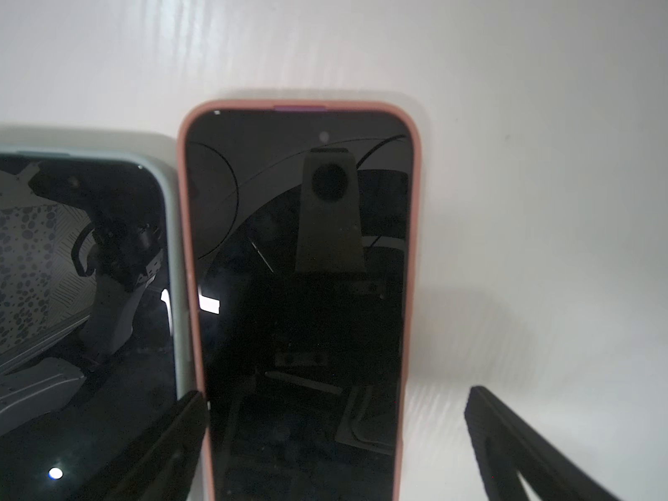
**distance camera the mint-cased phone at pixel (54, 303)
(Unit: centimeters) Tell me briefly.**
Close to 9.3 centimeters.

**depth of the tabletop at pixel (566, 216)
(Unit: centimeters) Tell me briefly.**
Somewhere near 10.2 centimeters.

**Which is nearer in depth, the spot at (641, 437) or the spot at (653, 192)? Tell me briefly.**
Closer: the spot at (653, 192)

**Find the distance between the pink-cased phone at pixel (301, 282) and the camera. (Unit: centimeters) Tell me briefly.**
Close to 9.6 centimeters.

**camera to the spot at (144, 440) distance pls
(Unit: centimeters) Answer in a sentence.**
The camera is 7.2 centimeters from the spot at (144, 440).

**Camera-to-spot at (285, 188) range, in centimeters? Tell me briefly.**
Close to 9.0 centimeters.

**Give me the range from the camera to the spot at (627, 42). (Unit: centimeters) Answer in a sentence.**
It's 9.1 centimeters away.

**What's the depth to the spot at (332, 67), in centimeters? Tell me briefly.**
About 8.9 centimeters.

